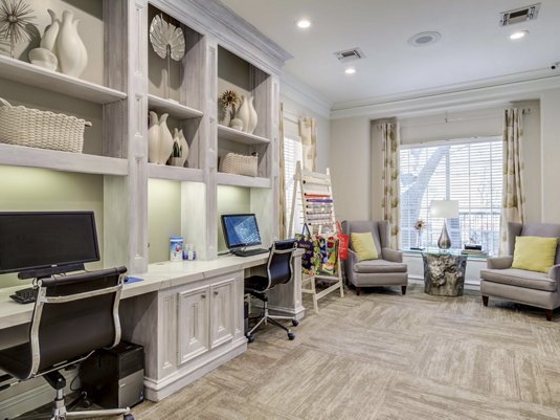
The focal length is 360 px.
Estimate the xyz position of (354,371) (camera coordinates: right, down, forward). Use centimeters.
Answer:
(59, 127, 283)

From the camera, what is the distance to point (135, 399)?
2.32 metres

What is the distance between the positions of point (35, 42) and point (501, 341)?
14.7 feet

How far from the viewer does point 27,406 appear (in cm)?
224

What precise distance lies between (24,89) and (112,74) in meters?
0.57

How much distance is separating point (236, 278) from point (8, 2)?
7.85ft

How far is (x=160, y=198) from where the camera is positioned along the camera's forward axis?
314cm

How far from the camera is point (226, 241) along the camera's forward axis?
3.52 meters

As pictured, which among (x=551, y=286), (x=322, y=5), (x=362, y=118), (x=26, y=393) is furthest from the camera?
(x=362, y=118)

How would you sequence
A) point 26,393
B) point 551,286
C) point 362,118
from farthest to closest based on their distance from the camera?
point 362,118 → point 551,286 → point 26,393

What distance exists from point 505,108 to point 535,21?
2.05 m

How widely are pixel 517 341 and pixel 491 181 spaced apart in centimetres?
281

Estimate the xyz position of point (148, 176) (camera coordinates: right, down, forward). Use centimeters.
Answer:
(-99, -25, 269)

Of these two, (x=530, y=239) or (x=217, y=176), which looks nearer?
(x=217, y=176)

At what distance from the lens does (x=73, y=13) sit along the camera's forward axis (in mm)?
2477

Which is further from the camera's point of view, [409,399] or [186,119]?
[186,119]

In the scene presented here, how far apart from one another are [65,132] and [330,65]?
3.40 metres

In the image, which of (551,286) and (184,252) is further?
(551,286)

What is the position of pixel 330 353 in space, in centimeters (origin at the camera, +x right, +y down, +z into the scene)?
(44, 127, 317)

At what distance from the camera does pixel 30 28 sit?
2227mm

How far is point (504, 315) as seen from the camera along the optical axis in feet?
13.9

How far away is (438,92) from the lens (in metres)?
5.52

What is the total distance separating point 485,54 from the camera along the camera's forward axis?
426cm
